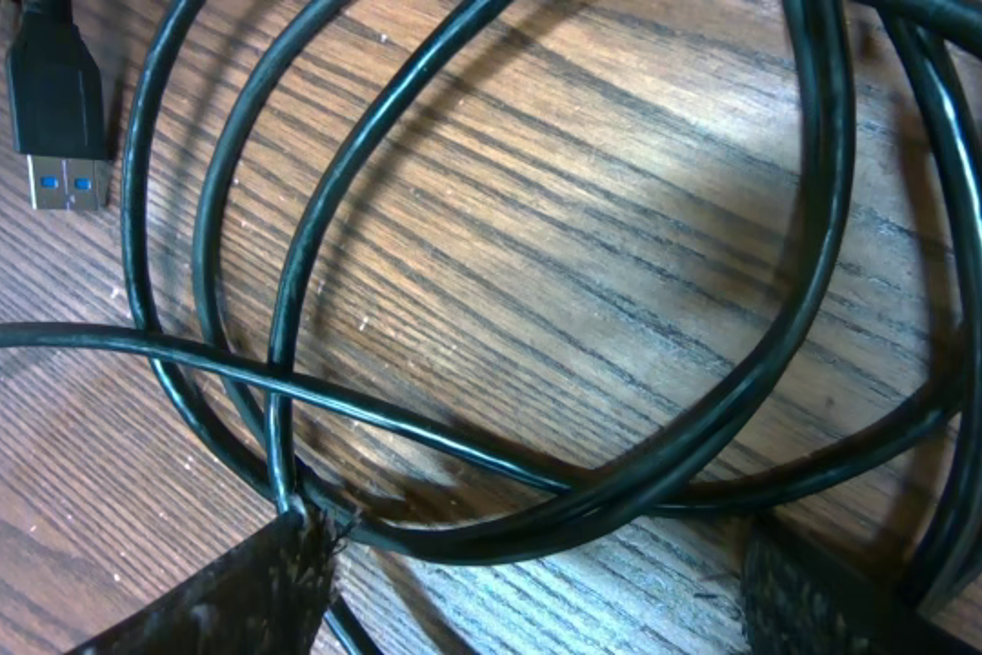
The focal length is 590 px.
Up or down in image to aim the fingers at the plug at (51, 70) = up
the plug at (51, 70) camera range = 5.1 inches
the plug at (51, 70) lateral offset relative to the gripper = 4.4 inches to the left
